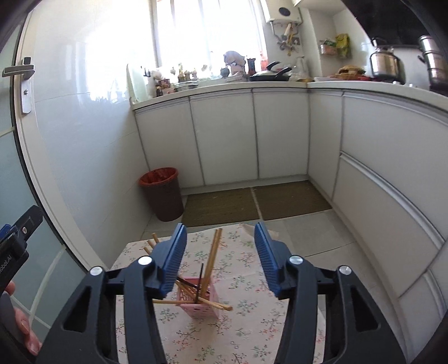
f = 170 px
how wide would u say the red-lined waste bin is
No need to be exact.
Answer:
About 0.22 m.
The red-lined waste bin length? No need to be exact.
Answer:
About 0.36 m.
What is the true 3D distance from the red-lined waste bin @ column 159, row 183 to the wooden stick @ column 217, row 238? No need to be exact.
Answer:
About 0.71 m.
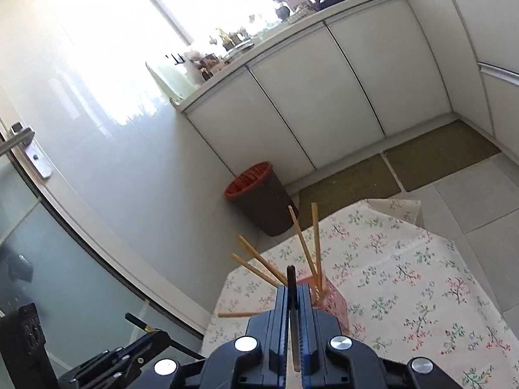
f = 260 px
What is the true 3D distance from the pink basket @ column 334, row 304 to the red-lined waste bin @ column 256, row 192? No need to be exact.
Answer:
About 0.77 m.
